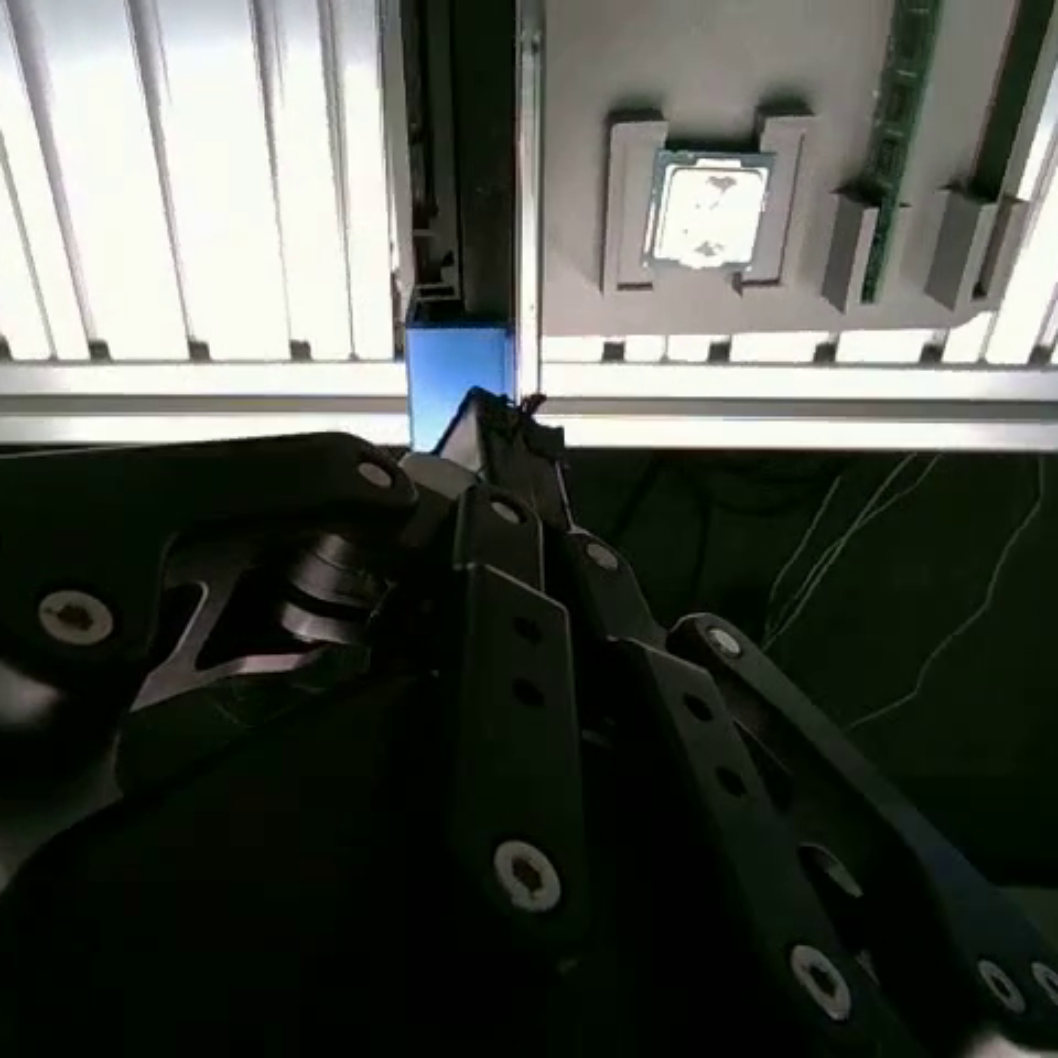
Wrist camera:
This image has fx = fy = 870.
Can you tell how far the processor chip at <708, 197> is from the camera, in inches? 11.0 inches.
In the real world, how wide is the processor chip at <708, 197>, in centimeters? 3.6 centimeters.
